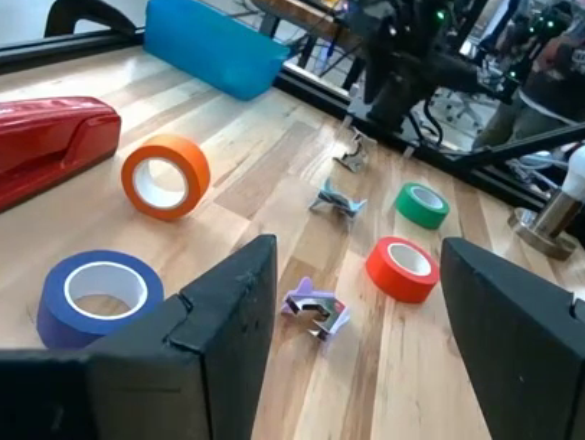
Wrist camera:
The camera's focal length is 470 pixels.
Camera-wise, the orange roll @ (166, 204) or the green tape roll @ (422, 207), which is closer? The orange roll is the nearer one.
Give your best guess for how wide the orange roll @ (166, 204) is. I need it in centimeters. I'd put it at 6.7 centimeters.
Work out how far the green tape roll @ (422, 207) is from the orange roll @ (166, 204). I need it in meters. 0.300 meters or so.
